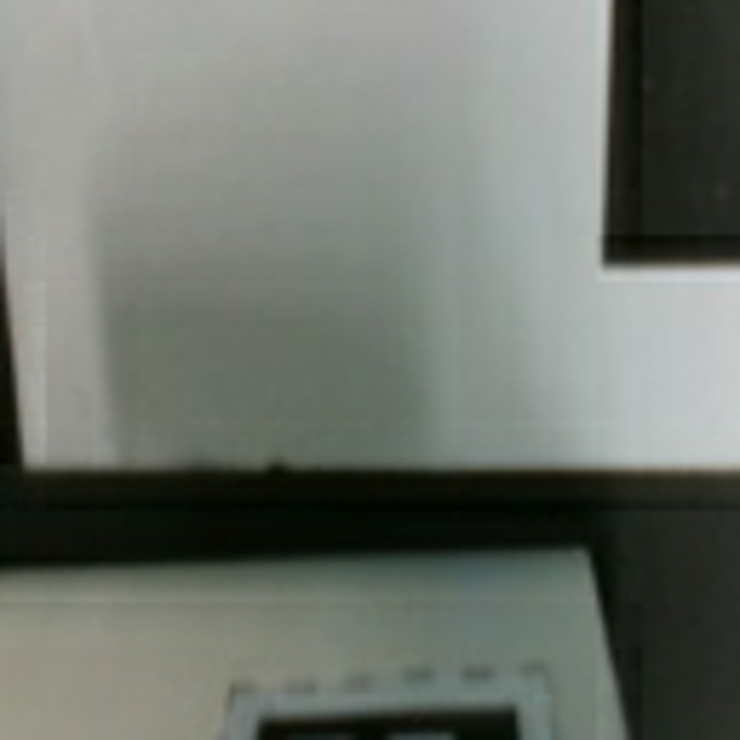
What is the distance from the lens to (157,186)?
0.09 m

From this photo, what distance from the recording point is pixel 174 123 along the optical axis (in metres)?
0.08

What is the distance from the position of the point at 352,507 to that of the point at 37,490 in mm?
30

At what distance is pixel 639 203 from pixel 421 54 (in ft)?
0.07

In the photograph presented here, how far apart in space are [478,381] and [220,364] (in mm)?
24

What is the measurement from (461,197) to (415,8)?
0.01 m

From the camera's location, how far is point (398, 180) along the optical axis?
0.271 feet

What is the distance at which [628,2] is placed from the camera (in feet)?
0.26

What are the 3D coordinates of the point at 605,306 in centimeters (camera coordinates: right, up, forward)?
(2.2, 0.3, 8.3)

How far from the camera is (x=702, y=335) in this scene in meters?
0.08

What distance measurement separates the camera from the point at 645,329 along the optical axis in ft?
0.27

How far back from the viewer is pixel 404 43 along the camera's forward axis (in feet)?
0.26

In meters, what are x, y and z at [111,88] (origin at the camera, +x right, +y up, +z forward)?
(-0.023, 0.014, 0.084)

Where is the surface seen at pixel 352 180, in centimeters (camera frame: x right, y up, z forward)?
(-0.2, 1.0, 8.3)

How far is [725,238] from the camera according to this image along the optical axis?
8.0cm

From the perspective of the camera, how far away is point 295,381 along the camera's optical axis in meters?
0.09
